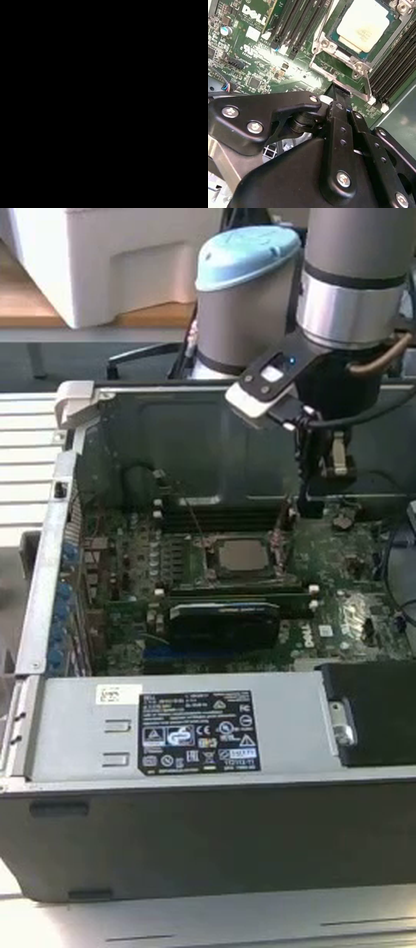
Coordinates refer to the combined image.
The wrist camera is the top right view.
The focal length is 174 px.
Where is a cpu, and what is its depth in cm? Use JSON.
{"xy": [363, 26], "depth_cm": 17.6}
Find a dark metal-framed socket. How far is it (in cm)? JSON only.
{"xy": [330, 46], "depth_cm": 19.0}
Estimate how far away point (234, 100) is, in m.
0.079
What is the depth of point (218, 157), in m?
0.069
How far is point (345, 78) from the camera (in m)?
0.212
